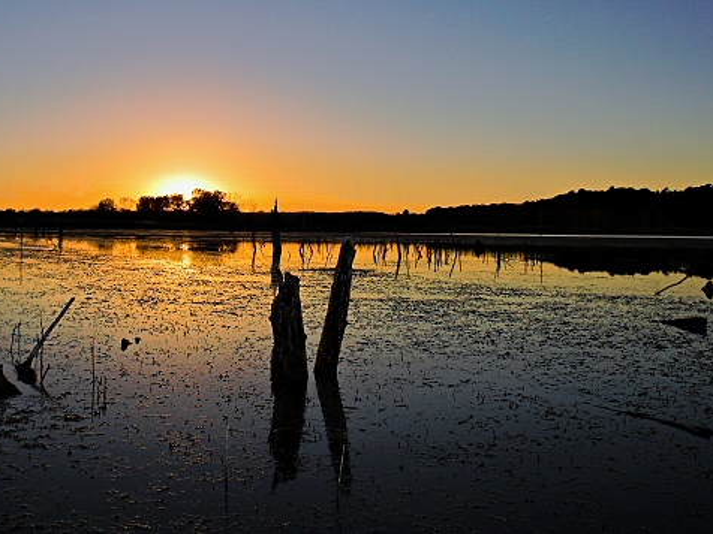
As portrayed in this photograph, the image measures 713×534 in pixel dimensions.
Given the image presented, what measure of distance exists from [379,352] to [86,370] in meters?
4.67

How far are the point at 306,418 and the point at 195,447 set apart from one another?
1569 millimetres

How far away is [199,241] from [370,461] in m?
59.7

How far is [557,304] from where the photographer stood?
19.7 m

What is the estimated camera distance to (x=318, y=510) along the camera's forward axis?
572 cm

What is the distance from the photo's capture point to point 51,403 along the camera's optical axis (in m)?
8.41

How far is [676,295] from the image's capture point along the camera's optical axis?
22.7 m

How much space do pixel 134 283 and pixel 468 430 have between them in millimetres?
17172

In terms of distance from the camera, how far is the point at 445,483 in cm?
643

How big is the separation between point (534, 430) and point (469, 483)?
6.21 feet

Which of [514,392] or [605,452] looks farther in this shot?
[514,392]

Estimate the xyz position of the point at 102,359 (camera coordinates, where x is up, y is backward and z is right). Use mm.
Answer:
(-1403, -10876, -3830)

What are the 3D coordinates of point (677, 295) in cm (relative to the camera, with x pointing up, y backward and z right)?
(-86, -2276, 969)

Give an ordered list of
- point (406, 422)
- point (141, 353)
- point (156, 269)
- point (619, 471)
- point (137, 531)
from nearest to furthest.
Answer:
point (137, 531) < point (619, 471) < point (406, 422) < point (141, 353) < point (156, 269)

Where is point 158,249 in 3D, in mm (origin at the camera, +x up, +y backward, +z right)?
(1217, -49121, -13464)

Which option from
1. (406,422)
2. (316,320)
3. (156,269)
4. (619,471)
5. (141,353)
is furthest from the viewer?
(156,269)

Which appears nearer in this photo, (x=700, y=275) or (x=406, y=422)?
(x=406, y=422)

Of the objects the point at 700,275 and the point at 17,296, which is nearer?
the point at 17,296

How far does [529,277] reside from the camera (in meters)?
28.8

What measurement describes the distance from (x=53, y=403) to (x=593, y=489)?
5.94m

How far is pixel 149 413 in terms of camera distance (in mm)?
8160

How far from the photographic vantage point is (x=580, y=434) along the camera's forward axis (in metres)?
7.98

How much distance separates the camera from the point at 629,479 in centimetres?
669
